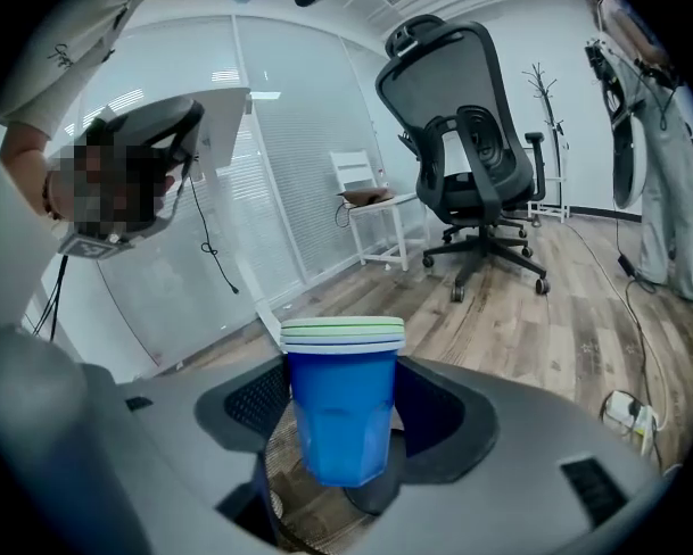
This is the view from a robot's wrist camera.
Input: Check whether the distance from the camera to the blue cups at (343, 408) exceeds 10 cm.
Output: No
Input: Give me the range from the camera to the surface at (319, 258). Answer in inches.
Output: 46.9 in
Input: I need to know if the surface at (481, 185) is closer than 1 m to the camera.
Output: Yes
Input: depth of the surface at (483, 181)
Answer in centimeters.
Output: 42.1 cm
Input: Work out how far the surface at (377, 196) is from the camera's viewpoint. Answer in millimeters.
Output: 895 mm
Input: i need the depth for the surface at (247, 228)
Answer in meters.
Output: 0.870 m
